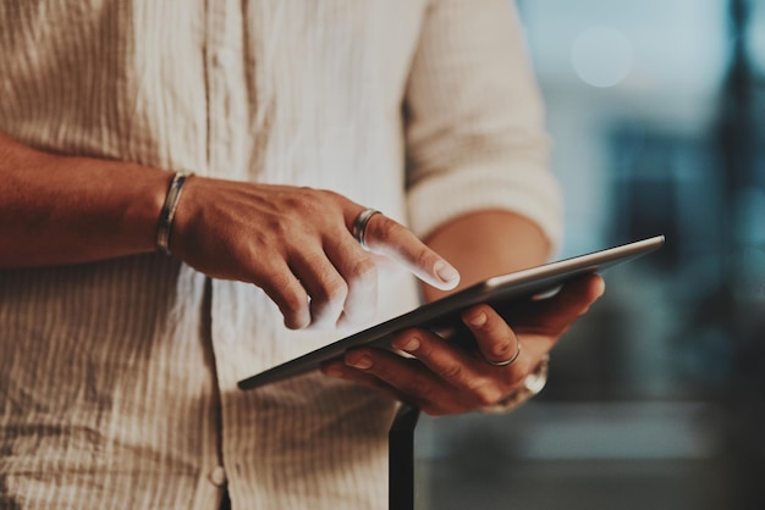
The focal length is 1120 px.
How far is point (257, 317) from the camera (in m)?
0.842
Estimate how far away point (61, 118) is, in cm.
84.5
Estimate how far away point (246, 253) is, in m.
0.713
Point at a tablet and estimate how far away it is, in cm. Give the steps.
Location: (462, 301)
Edges: (238, 386), (660, 236)
Size in the image = √((660 − 238)² + (386 − 236)²) = 448 px
True size ≈ 27.0 cm
Depth = focal length × true size / size in the image = 1120 × 27.0 / 448 = 67.5 cm
